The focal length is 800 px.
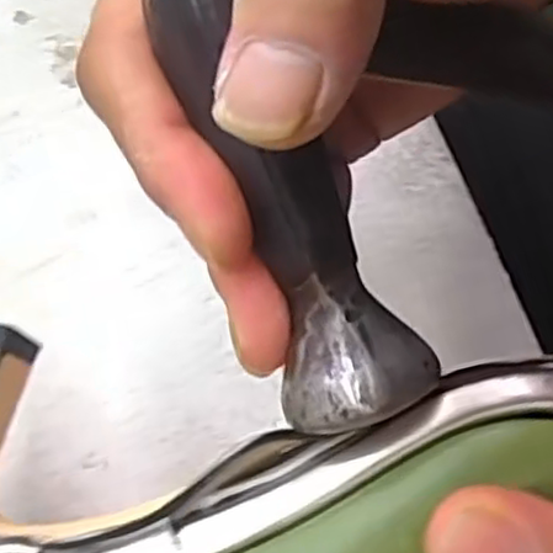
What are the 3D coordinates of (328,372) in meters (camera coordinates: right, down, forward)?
(0.009, 0.016, 0.147)

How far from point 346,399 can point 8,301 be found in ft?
0.45

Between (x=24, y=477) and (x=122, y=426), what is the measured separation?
2.8cm

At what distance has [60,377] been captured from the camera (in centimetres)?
23.3

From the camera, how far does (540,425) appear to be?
0.15 metres

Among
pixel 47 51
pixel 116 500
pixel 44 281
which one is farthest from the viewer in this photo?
pixel 47 51

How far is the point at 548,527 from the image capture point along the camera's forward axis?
5.30 inches

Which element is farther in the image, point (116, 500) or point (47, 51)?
point (47, 51)

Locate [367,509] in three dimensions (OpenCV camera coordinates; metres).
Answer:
(0.016, 0.040, 0.151)

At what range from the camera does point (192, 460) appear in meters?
0.23

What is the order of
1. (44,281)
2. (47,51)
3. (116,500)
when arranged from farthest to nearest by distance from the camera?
1. (47,51)
2. (44,281)
3. (116,500)

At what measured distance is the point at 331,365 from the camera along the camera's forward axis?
146 mm

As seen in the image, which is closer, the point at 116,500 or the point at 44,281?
the point at 116,500

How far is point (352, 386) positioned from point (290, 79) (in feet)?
0.18

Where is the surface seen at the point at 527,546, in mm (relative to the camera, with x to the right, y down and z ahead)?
(38, 41, 133)

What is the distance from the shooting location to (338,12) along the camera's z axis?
125mm

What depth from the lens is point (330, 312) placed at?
14.9cm

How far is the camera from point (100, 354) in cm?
23.8

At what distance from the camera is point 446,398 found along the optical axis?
154mm

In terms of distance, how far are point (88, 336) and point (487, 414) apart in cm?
12.9

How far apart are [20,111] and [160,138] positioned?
0.529 feet
